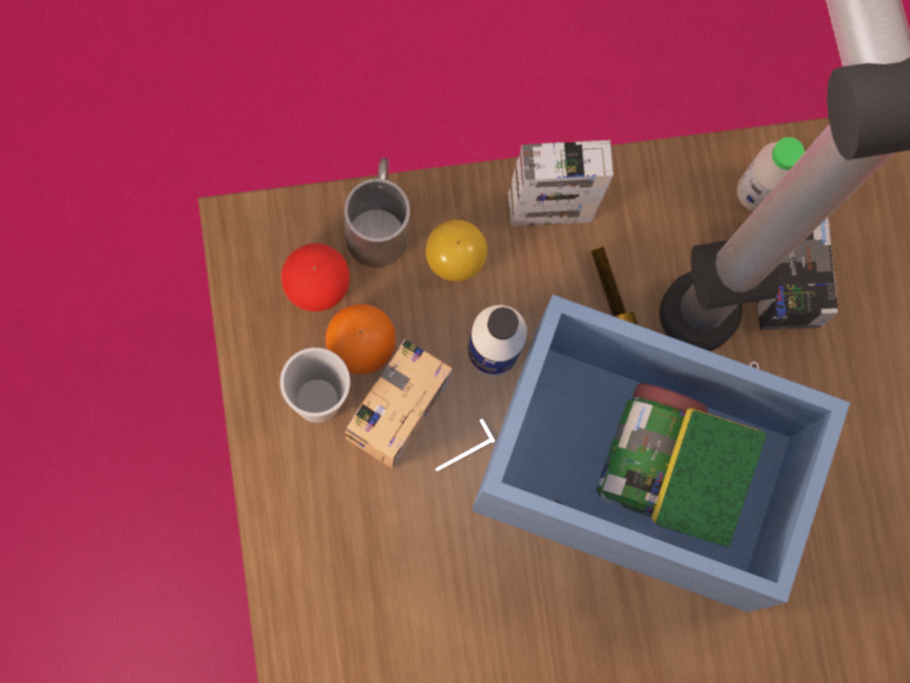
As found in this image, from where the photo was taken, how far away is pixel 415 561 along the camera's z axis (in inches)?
70.41

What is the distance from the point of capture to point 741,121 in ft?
9.317

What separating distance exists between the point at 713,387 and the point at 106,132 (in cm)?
136.7

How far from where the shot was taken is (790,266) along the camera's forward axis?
5.893 ft

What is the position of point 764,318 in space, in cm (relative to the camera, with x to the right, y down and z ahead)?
(32.2, -2.4, 183.2)

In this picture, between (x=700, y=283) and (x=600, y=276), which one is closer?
(x=700, y=283)

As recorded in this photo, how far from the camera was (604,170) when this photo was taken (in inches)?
67.08

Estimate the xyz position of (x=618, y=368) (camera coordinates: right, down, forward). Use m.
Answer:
(0.168, 0.028, 1.810)

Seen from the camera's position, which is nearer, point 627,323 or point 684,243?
point 627,323

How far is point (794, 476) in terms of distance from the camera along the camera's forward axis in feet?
5.701

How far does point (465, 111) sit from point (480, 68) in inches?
3.01

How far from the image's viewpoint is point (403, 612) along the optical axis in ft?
5.831

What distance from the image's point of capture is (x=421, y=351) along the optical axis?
175.8cm

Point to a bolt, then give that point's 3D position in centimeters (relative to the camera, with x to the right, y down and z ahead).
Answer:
[610,286], at (16.3, -5.7, 183.6)

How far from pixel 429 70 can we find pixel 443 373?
1.172 meters

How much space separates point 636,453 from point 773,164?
33.0 cm

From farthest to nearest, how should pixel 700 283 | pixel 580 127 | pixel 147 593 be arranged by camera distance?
pixel 580 127 > pixel 147 593 > pixel 700 283

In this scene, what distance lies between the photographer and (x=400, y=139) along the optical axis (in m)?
2.804
